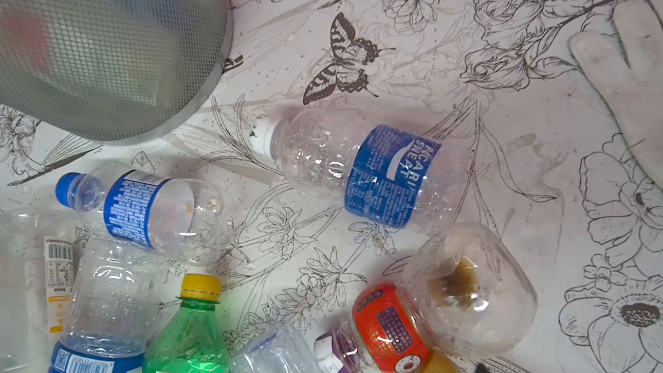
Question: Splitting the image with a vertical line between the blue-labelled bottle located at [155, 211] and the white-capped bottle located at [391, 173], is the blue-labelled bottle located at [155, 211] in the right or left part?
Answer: left

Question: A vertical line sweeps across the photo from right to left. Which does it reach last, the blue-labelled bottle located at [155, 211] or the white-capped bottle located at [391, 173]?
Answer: the blue-labelled bottle

